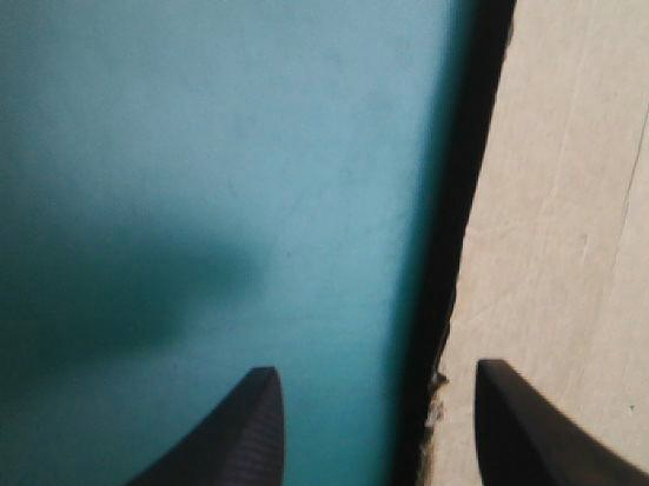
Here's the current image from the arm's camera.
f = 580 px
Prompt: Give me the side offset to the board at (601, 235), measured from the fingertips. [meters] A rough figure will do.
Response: right: 0.09 m

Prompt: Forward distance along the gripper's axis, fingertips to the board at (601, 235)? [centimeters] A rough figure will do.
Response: ~12 cm

